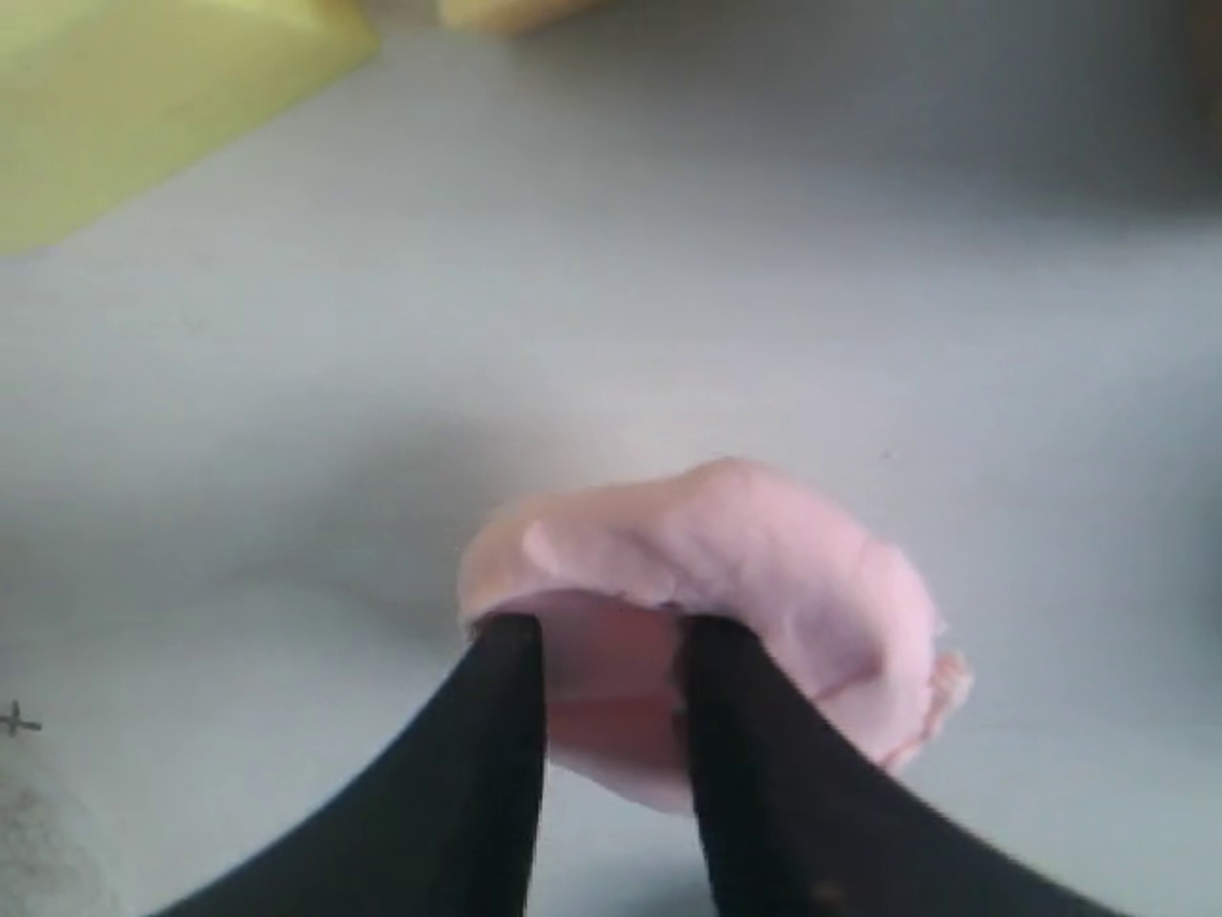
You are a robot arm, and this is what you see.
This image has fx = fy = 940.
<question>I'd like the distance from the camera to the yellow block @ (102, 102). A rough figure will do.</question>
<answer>4 in.</answer>
